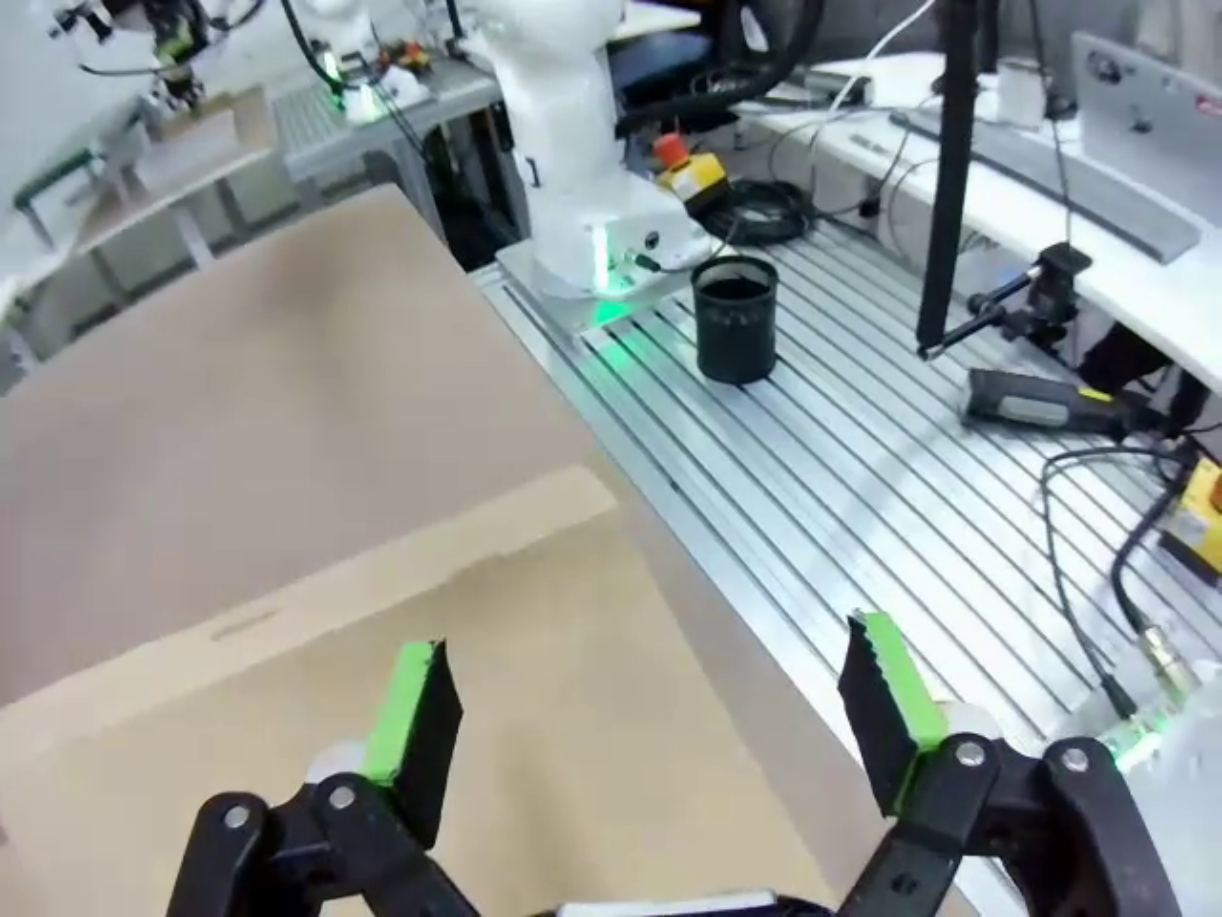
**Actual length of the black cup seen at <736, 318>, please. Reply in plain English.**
Approximately 12.6 centimetres.

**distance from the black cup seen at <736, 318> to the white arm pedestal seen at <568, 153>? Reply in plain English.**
I get 24.9 centimetres.

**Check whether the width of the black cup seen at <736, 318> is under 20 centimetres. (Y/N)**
Y

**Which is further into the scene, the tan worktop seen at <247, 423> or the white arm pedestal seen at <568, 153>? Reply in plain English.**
The white arm pedestal is the farther one.

